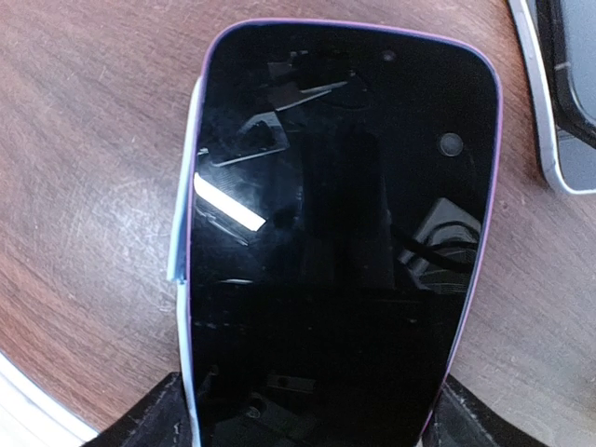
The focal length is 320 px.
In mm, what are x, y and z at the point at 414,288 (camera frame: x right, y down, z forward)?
(28, 17, 76)

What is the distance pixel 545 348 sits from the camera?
0.314 feet

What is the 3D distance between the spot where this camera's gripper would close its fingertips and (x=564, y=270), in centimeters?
10.6

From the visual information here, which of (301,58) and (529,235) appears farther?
(529,235)

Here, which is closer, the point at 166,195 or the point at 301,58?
the point at 301,58

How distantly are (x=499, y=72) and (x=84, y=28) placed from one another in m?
0.146

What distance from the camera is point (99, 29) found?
0.080 metres

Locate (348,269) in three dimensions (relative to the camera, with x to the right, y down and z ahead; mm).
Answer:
(11, 12, 75)

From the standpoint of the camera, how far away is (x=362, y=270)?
7.5cm

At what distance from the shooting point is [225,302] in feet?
0.247

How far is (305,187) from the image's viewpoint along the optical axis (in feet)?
0.235

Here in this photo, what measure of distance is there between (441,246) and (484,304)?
0.130ft

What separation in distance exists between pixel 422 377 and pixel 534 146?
3.34 inches

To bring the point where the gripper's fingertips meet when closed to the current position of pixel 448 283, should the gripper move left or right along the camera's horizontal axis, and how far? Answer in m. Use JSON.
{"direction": "right", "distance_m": 0.036}

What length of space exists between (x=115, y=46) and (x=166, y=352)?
0.104 metres

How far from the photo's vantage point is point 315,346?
78 millimetres

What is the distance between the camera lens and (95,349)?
92 millimetres

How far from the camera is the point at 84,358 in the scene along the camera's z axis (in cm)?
9.2

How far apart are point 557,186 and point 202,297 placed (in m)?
0.114

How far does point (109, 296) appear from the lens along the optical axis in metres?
0.090

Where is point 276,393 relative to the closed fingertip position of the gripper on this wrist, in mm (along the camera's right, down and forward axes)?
(-9, -6, -12)

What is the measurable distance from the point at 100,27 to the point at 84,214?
6.6cm

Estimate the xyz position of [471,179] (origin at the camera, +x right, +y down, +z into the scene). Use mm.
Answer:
(41, -10, 70)

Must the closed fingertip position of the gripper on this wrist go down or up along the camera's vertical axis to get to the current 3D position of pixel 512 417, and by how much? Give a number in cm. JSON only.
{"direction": "down", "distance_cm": 3.2}
